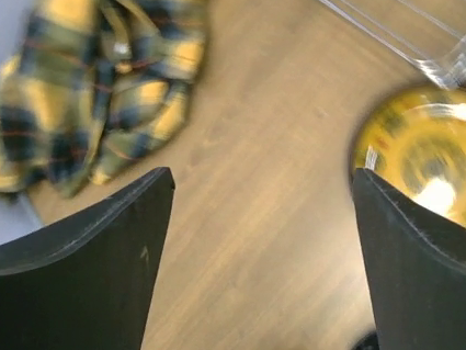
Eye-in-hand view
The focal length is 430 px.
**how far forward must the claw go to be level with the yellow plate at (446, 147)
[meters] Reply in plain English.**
Only counting the approach direction, the yellow plate at (446, 147) is forward of the fingertip plane by 0.140 meters.

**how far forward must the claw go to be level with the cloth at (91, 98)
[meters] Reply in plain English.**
Only counting the approach direction, the cloth at (91, 98) is forward of the fingertip plane by 0.284 meters.

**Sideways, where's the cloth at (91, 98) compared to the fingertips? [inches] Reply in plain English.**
The left/right displacement of the cloth at (91, 98) relative to the tool tip is 9.0 inches left.

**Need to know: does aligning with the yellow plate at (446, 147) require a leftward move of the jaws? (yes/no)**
no

